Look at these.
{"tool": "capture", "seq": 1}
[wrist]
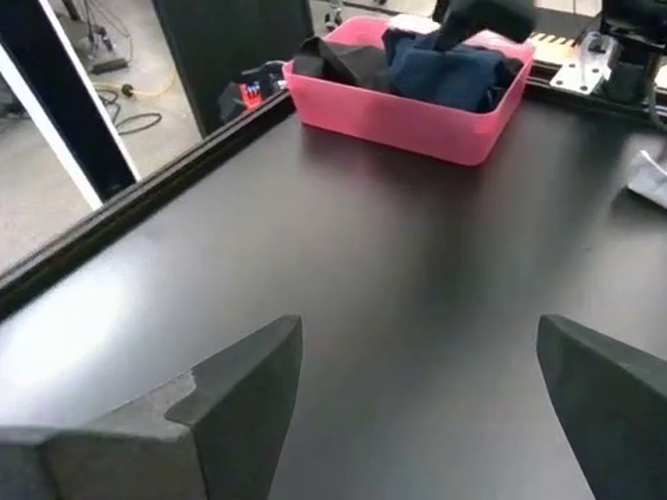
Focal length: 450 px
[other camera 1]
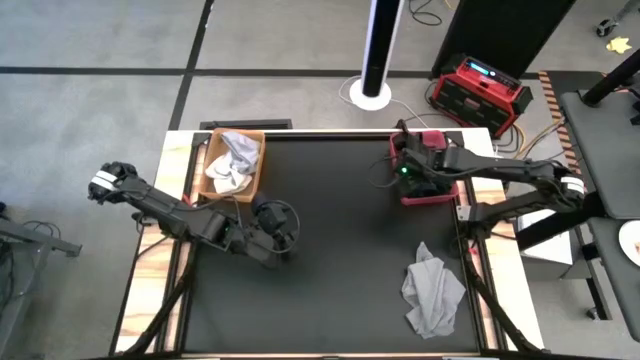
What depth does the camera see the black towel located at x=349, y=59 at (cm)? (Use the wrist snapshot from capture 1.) The depth is 53.0 cm.
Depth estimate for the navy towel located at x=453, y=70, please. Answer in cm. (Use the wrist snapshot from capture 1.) Close to 43.7 cm.
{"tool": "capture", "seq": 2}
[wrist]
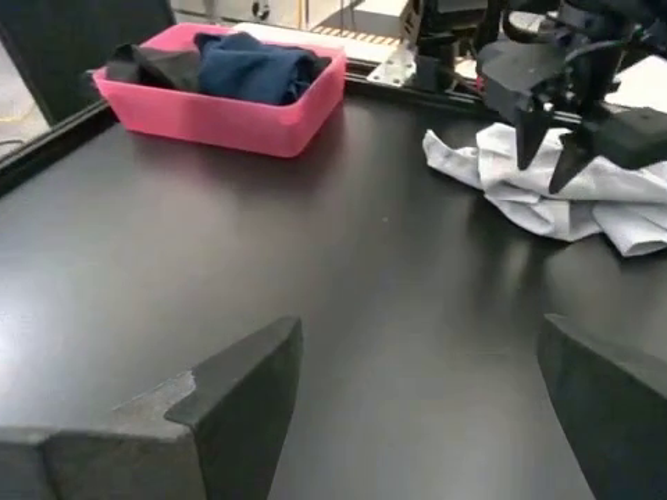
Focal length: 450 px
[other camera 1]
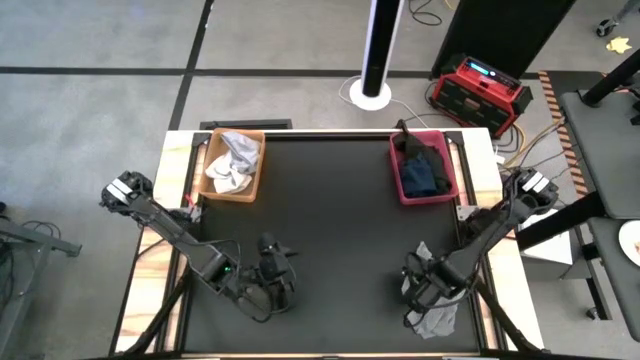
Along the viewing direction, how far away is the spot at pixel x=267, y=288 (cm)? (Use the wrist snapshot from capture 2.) It's 38.5 cm away.
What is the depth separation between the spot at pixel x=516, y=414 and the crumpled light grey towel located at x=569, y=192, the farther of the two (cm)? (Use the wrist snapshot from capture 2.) Depth difference is 10.9 cm.
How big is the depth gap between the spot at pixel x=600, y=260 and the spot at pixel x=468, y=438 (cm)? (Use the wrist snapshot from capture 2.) My estimate is 10.1 cm.
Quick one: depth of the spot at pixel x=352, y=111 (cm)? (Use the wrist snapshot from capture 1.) The spot at pixel x=352, y=111 sits about 50.2 cm away.
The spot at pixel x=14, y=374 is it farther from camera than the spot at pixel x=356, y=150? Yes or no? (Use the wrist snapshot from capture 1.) no
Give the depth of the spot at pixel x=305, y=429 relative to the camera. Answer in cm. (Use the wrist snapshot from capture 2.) 29.5 cm.
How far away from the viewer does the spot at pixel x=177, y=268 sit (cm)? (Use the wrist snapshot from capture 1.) Maybe 41.9 cm.
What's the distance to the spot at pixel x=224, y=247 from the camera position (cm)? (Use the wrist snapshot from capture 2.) Maybe 42.3 cm.
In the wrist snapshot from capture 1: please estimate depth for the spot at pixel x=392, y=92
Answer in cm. Somewhere near 46.6 cm.
